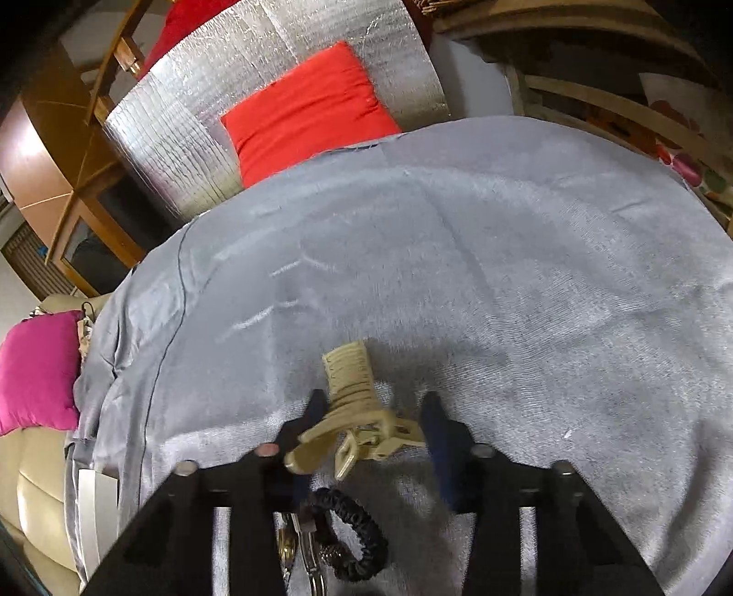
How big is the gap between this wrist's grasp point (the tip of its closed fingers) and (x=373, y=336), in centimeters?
7.1

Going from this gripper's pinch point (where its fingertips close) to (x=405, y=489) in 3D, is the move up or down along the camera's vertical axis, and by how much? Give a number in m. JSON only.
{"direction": "down", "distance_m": 0.049}

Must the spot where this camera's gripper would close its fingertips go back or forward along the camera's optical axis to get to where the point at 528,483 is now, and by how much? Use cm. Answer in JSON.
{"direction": "back", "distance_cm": 6.3}

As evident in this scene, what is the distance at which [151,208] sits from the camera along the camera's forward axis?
0.719 meters

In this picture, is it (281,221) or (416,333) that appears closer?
(416,333)

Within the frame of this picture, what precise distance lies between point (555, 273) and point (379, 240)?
16.0 cm

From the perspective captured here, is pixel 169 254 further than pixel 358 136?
No

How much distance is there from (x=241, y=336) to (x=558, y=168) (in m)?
0.380

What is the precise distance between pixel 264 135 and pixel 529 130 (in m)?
0.589

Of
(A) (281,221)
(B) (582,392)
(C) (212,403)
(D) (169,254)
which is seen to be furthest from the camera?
(D) (169,254)

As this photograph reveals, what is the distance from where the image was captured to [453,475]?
0.074m

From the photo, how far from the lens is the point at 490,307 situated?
17.2cm

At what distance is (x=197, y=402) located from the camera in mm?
242

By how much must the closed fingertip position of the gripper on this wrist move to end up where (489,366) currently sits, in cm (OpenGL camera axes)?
(6.6, 1.2, -2.0)

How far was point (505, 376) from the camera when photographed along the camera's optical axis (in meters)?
0.143

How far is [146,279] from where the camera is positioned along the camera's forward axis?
0.468m

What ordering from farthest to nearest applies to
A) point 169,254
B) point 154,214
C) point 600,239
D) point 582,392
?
point 154,214 → point 169,254 → point 600,239 → point 582,392

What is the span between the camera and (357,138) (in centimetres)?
51.0

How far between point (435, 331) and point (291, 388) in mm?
108

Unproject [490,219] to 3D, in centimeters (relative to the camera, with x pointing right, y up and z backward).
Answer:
(10.3, 8.9, -21.5)

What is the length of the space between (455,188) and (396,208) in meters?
0.066

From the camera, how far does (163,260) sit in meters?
0.465

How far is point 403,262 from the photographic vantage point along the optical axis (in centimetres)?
22.9

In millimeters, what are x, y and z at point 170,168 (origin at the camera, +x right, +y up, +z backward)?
(-665, 517, -650)

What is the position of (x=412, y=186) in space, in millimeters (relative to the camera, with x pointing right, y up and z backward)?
(47, 155, -290)

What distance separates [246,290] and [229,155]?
0.669 m
